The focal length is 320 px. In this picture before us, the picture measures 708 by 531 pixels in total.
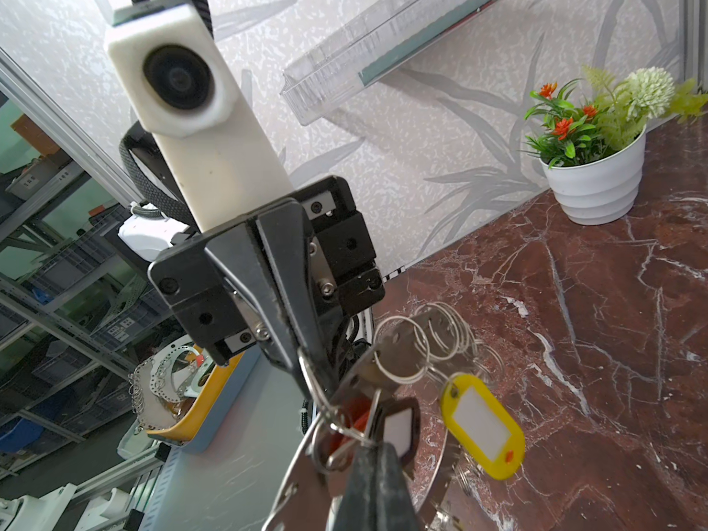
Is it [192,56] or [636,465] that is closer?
[192,56]

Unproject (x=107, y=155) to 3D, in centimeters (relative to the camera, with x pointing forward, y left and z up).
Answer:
(63.7, 46.0, 19.3)

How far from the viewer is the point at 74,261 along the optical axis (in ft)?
6.772

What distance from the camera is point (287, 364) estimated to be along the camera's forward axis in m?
0.101

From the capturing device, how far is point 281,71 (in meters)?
0.579

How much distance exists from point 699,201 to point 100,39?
92.4 centimetres

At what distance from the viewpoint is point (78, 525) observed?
69.3 cm

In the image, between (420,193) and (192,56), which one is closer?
(192,56)

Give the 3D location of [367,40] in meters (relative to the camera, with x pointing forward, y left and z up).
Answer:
(0.477, -0.021, 0.307)

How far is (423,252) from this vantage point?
77.0 centimetres

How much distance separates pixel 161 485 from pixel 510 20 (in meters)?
1.022

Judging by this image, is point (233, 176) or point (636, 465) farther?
point (636, 465)

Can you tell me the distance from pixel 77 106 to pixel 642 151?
89.5cm

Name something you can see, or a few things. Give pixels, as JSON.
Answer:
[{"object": "keyring", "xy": [337, 425]}, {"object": "keys", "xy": [480, 431]}]

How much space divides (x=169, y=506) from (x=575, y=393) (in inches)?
26.80

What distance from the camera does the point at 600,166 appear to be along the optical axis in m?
0.413

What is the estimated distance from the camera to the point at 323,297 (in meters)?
0.163

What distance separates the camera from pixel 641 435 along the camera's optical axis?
0.292 meters
